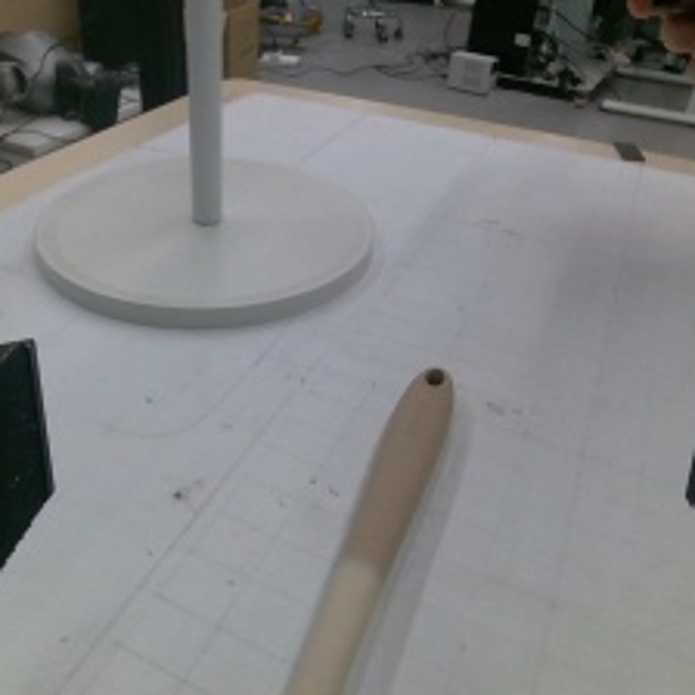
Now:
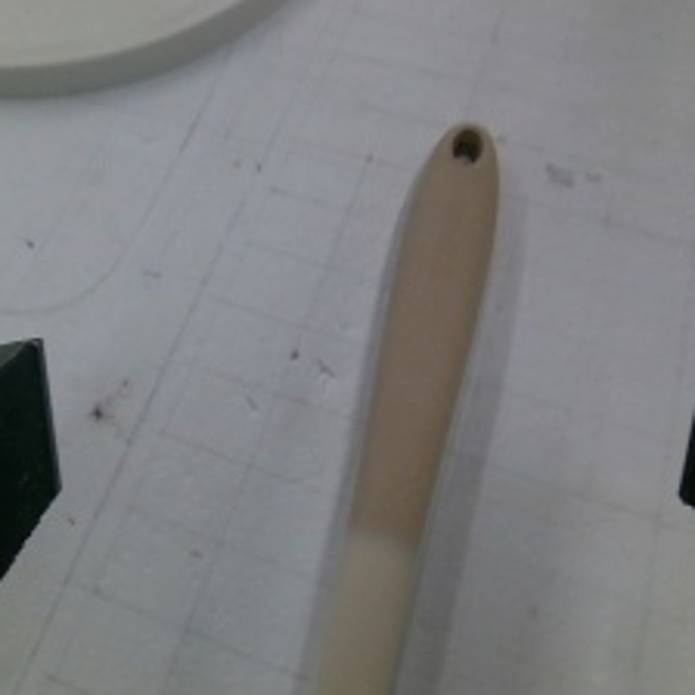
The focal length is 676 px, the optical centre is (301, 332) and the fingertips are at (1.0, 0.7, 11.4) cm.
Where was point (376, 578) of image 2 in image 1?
[355, 589]
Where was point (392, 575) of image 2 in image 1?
[366, 588]
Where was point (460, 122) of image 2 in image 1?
[432, 367]
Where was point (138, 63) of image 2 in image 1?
[235, 316]
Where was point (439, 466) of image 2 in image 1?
[403, 540]
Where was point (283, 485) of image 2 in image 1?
[297, 551]
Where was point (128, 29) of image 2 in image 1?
[233, 297]
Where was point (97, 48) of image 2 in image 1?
[212, 303]
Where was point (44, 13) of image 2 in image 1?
[182, 282]
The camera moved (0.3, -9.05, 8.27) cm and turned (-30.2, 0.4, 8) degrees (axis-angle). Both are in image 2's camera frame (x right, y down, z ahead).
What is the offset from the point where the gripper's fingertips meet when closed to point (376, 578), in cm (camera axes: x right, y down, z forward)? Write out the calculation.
Same point in image 1: (355, 589)
Lens distortion: small
Corrected for the turn = (355, 589) rotated by (30.2, -0.4, -8) degrees = (356, 212)
Parallax in y = 212 - 578 = -366 px
Pixels from centre = 212 - 332 = -120 px
Depth = (focal length * move down - pixels from centre * move ahead) / parallax = (676 * (-9.05) - (-120) * 8.27) / (-366) = (-6117.8 - (-992.4)) / (-366) = -5125.4 / (-366) = 14.0 cm
Right of the camera = (x - centre x) * depth / focal length = (376 - 301) * 14.0 / 676 = 1.6 cm
Down from the camera = (y - centre y) * depth / focal length = (578 - 332) * 14.0 / 676 = 5.1 cm
Offset = (right, down, depth) - fingertips = (1.6, 5.1, 14.0) - (1.0, 0.7, 11.4) = (0.6, 4.4, 2.6) cm
Between the fingers? no
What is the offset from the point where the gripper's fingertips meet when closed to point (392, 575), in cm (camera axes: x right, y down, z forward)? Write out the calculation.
Same point in image 1: (366, 588)
Lens distortion: small
Corrected for the turn = (366, 588) rotated by (30.2, -0.4, -8) degrees = (367, 210)
Parallax in y = 210 - 575 = -365 px
Pixels from centre = 210 - 332 = -122 px
Depth = (focal length * move down - pixels from centre * move ahead) / parallax = (676 * (-9.05) - (-122) * 8.27) / (-365) = (-6117.8 - (-1008.94)) / (-365) = -5108.86 / (-365) = 14.0 cm
Right of the camera = (x - centre x) * depth / focal length = (392 - 301) * 14.0 / 676 = 1.9 cm
Down from the camera = (y - centre y) * depth / focal length = (575 - 332) * 14.0 / 676 = 5.0 cm
Offset = (right, down, depth) - fingertips = (1.9, 5.0, 14.0) - (1.0, 0.7, 11.4) = (0.9, 4.3, 2.6) cm
Between the fingers? no
